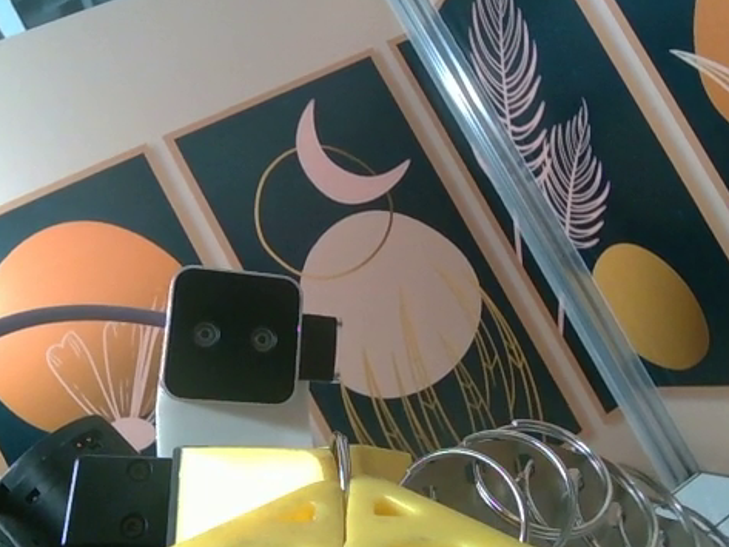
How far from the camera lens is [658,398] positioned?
0.85m

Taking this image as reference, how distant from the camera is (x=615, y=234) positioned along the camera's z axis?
2.571ft

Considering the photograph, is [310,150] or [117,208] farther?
[310,150]

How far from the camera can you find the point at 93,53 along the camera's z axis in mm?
778

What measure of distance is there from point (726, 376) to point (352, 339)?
0.45 m

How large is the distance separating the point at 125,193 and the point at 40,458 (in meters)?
0.59

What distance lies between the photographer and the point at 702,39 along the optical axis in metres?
0.57

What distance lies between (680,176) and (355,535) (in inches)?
27.13

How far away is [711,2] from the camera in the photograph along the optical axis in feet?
1.79

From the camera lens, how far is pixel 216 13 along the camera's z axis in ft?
2.73

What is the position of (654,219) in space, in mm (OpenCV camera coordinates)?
(333, -62, 718)

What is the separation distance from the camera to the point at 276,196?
81.0 centimetres

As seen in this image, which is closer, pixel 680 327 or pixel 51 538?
pixel 51 538

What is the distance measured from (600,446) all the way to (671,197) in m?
0.36

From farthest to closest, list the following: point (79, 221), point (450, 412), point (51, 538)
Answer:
point (450, 412)
point (79, 221)
point (51, 538)

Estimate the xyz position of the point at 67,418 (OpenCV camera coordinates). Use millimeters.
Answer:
(-351, 171, 694)

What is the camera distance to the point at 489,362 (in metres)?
0.84

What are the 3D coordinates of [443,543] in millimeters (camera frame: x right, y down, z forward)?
(9, 31, 70)

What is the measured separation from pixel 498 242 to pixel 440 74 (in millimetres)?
256

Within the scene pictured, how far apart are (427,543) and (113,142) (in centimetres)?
79.5

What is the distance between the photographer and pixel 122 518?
154 millimetres

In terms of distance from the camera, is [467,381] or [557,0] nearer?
[557,0]

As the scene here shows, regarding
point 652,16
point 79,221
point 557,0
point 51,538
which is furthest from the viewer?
point 79,221
